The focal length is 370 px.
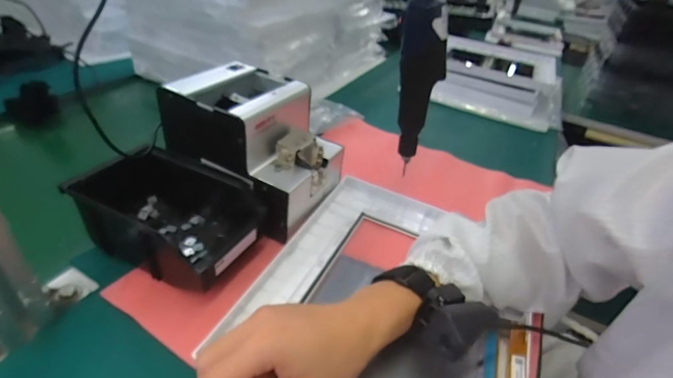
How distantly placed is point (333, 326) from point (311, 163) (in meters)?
0.211

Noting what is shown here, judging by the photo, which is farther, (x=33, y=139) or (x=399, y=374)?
(x=33, y=139)

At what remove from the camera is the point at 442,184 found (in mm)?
606

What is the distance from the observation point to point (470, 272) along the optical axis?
30.8cm

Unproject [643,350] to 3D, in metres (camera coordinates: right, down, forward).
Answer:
(0.215, 0.113, 0.262)

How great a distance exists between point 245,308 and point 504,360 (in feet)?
0.778

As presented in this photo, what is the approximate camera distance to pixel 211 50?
637mm

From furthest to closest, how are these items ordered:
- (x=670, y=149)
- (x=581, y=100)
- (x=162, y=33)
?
1. (x=581, y=100)
2. (x=162, y=33)
3. (x=670, y=149)

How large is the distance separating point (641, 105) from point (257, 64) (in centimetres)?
82.8

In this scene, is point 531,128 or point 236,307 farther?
point 531,128

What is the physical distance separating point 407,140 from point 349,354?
0.805 feet

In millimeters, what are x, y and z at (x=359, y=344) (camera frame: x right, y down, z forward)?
(16, 111, 267)

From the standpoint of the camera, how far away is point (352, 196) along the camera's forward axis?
0.496 m

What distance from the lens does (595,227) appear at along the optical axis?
28.5 centimetres

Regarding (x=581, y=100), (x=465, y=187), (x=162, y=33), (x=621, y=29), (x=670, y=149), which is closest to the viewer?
(x=670, y=149)

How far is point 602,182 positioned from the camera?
299 millimetres

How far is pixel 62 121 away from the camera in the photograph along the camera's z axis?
622 millimetres

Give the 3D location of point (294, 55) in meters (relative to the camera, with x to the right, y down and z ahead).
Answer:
(-0.074, -0.237, 0.664)

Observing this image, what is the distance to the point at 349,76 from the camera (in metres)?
0.876

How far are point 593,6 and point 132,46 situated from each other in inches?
63.18

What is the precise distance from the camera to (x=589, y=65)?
90.9 centimetres

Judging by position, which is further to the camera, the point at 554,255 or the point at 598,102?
the point at 598,102

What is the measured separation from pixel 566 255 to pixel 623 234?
0.052m
